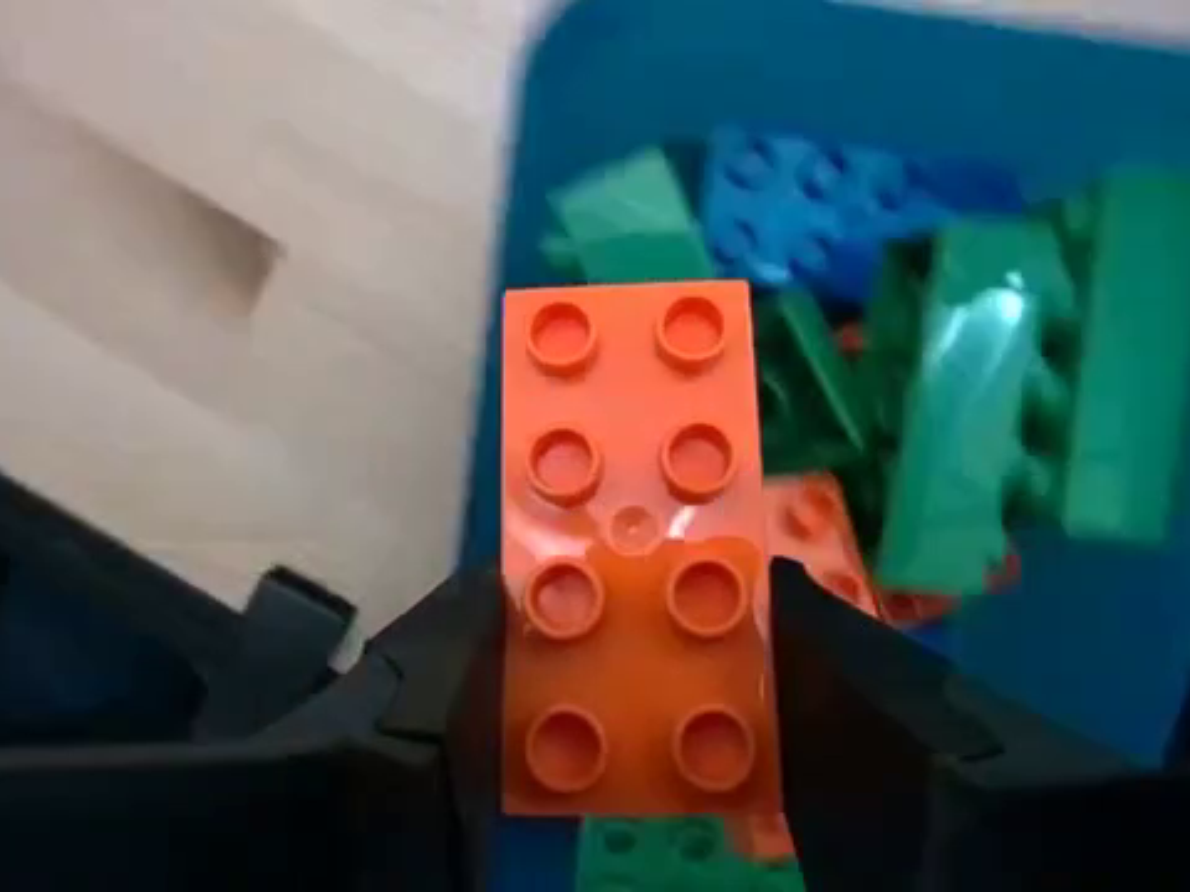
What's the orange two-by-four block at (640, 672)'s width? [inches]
1.2 in.
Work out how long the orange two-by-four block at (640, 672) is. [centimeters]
6.2 cm.
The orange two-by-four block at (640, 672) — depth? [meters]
0.091 m.
